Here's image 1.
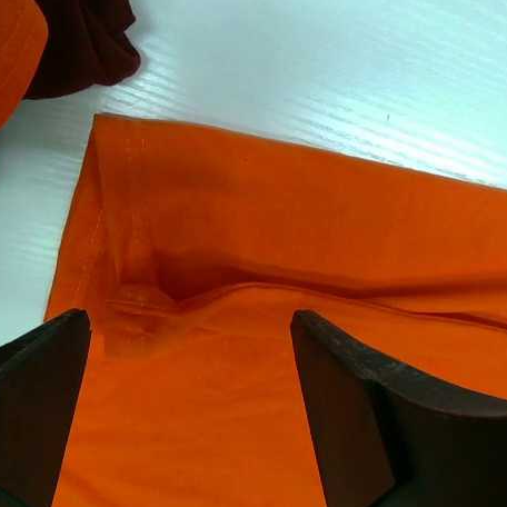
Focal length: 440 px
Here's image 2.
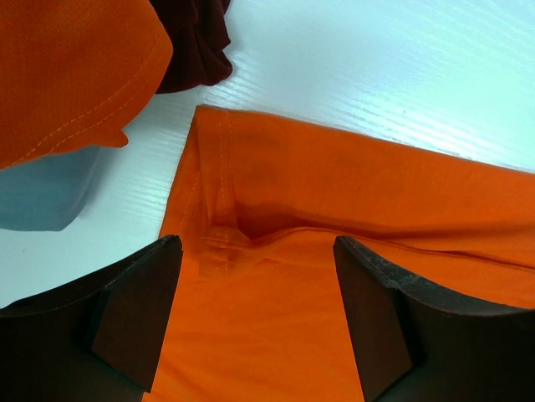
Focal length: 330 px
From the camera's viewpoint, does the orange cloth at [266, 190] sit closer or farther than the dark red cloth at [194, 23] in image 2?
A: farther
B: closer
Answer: A
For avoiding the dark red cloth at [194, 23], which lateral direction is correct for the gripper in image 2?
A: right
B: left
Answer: A
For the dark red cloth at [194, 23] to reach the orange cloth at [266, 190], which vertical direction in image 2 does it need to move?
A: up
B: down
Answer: B
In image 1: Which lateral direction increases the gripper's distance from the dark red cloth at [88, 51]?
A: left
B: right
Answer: B
